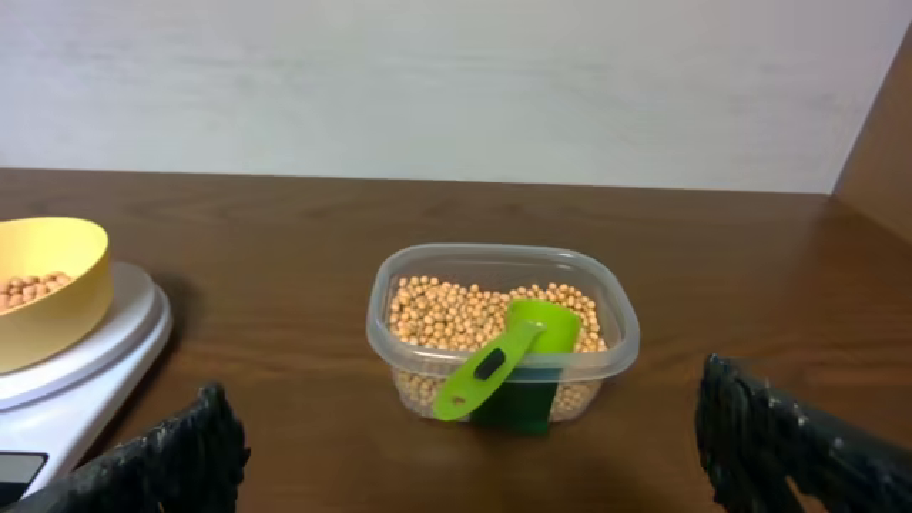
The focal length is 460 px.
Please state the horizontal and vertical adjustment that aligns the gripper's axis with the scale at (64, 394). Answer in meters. left by 0.229 m; down by 0.116 m
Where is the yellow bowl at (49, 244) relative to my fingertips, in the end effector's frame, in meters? left by 0.284 m; down by 0.056 m; forward by 0.221 m
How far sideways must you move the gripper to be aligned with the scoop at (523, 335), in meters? right by 0.038 m
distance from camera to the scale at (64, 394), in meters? 0.270 m
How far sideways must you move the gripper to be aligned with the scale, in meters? left by 0.229 m
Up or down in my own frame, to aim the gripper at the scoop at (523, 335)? down
